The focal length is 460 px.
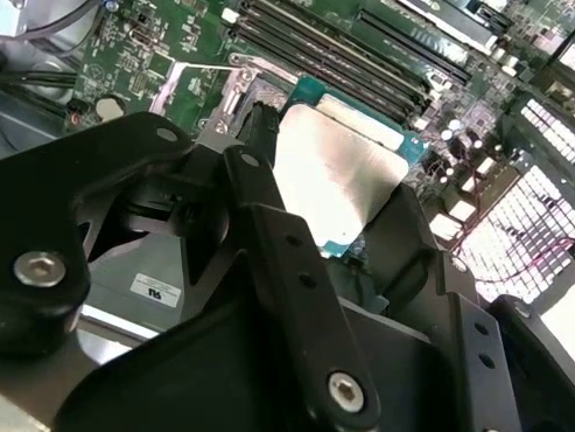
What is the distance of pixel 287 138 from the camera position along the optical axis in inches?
5.61

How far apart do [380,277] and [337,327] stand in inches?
2.84

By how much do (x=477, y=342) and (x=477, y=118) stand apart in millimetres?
284

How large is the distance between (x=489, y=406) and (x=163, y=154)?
0.079 metres

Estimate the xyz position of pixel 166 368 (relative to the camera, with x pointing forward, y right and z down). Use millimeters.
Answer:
(65, -17, 21)

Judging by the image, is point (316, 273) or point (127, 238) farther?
point (127, 238)

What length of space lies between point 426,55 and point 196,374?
298mm

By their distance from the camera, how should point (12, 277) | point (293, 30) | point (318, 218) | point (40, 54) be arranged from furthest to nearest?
point (40, 54), point (293, 30), point (318, 218), point (12, 277)

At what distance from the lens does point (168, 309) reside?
0.955ft

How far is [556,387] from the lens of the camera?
3.81 inches

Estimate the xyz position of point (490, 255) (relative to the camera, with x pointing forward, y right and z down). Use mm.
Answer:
(316, 140, 27)

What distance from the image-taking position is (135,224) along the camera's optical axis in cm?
10.5

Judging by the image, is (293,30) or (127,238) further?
(293,30)

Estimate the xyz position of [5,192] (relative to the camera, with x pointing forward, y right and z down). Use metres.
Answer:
(0.073, -0.044, -0.004)

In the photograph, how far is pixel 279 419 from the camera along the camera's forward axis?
0.066 m

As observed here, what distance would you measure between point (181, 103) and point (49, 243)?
0.291 meters

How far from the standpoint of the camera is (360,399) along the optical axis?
6.5cm

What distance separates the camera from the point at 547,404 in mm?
97

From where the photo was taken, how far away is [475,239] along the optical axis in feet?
1.118

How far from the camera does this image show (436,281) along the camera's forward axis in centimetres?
11.5

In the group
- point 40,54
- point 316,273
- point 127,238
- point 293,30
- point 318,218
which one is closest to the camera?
point 316,273

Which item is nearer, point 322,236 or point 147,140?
point 147,140

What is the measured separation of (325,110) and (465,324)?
0.075 m
